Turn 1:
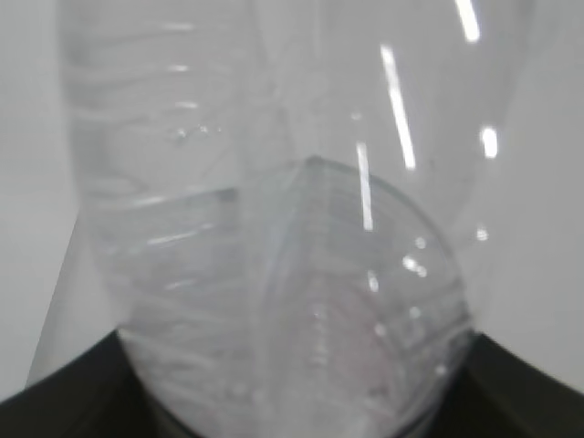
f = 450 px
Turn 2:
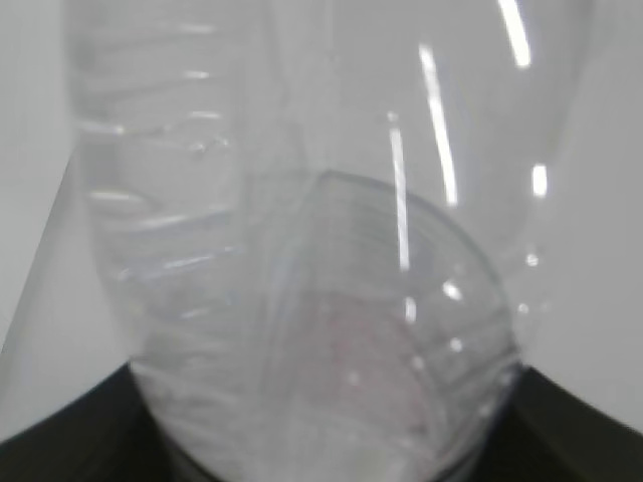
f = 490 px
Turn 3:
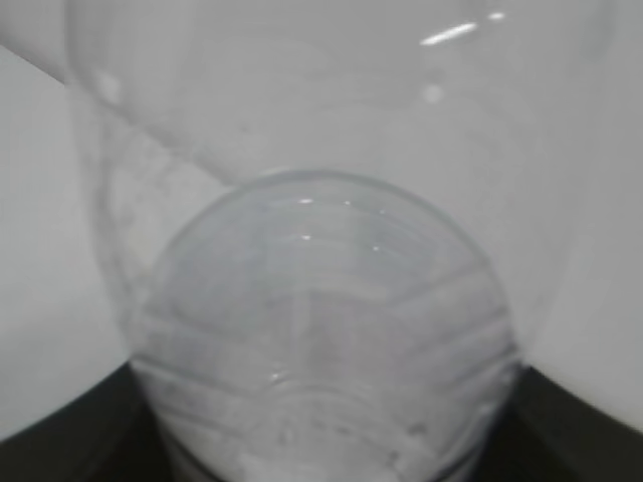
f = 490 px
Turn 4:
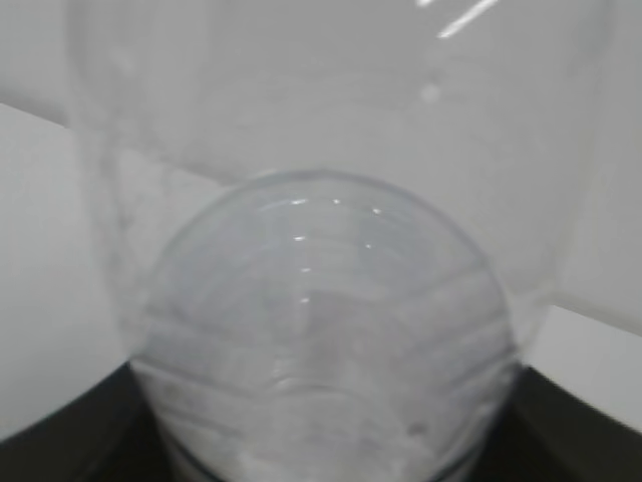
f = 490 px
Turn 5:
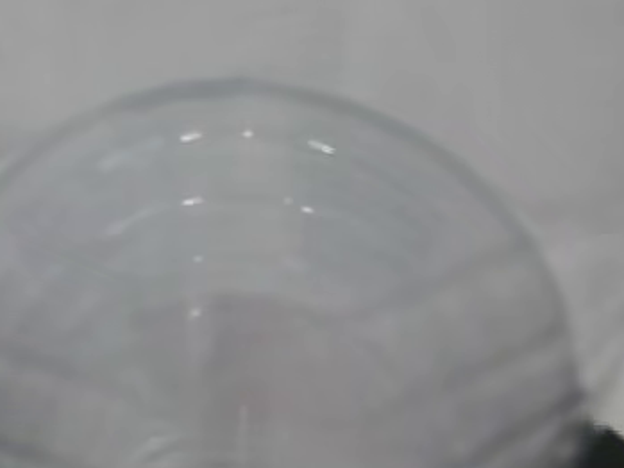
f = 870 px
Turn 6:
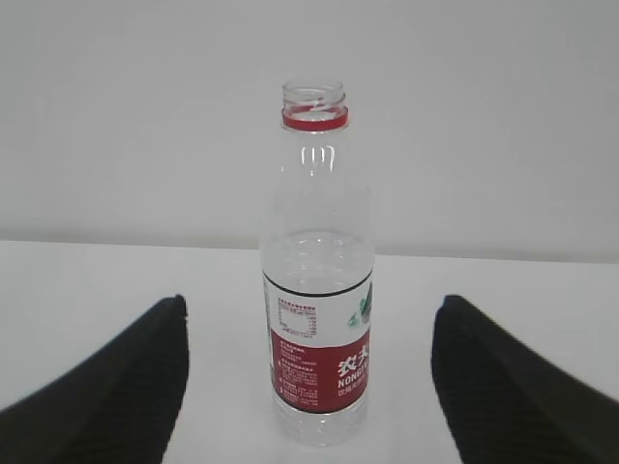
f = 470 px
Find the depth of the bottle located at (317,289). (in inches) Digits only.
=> 9.4
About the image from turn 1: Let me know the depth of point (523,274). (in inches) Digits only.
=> 13.9
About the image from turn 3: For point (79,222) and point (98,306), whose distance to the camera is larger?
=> point (79,222)
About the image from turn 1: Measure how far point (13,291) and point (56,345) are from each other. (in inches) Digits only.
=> 3.2
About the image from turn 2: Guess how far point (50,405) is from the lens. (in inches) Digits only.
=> 16.7
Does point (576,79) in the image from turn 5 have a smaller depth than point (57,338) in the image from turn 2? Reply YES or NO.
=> YES
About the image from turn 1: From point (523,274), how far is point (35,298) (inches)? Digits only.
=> 17.1
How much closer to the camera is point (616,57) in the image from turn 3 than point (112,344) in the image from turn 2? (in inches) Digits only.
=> 4.5
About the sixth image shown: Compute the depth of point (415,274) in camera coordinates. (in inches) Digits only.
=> 18.2
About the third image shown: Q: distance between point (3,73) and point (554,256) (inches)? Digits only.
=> 28.4
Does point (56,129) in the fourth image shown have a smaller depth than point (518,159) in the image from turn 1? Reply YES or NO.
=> NO
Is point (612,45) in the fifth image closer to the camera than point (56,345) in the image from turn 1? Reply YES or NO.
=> YES
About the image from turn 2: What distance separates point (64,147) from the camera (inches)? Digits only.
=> 19.4
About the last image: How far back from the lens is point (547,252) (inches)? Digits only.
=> 19.4
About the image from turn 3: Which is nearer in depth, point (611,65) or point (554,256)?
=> point (611,65)
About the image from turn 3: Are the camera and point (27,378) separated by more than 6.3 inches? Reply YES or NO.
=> YES
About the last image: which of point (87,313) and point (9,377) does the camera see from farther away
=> point (87,313)
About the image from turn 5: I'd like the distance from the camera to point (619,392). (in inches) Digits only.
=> 13.7
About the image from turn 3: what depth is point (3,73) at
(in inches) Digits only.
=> 26.8
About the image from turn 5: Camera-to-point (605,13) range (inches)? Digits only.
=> 14.6
